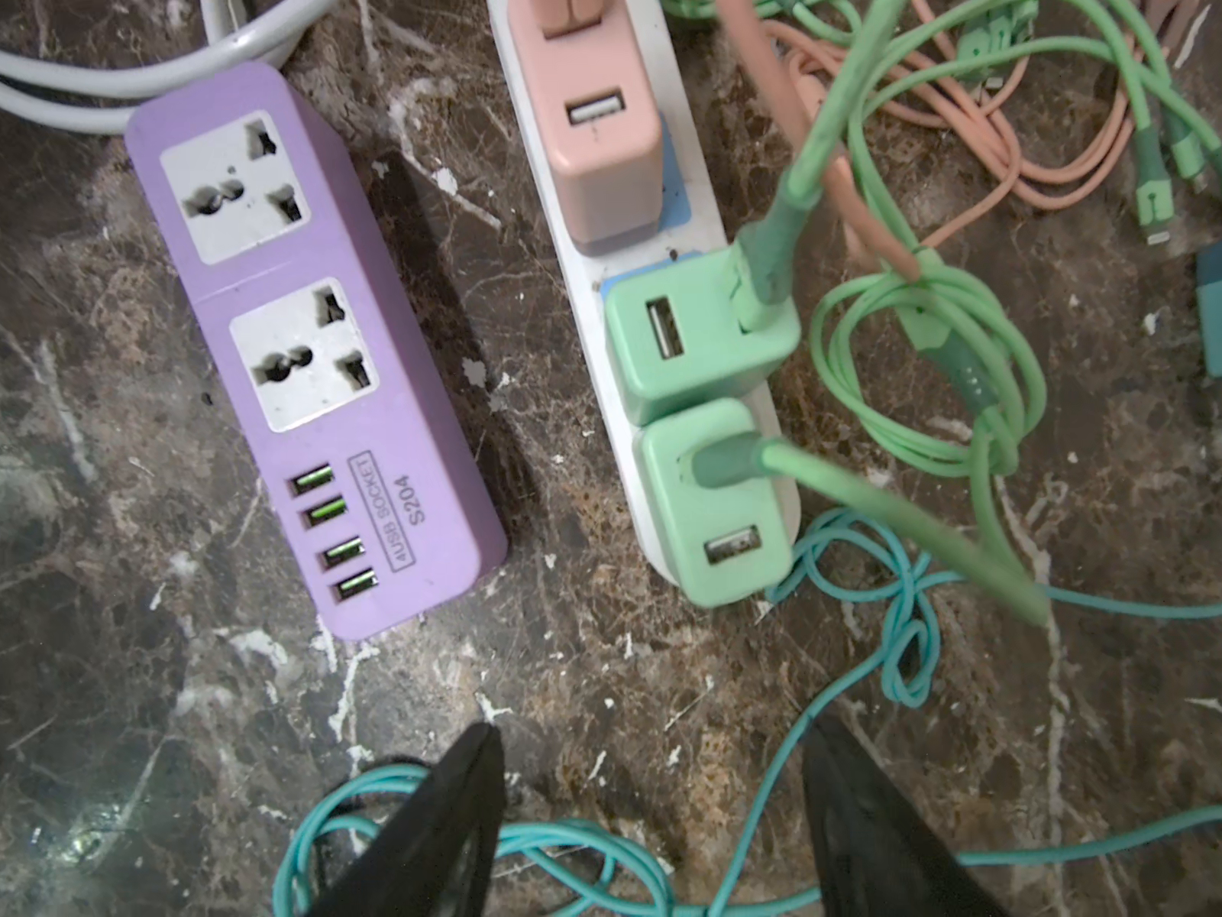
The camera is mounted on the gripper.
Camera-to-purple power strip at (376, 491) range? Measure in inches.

5.9 in

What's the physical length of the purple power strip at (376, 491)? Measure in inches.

6.2 in

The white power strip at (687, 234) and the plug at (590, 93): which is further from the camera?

The white power strip

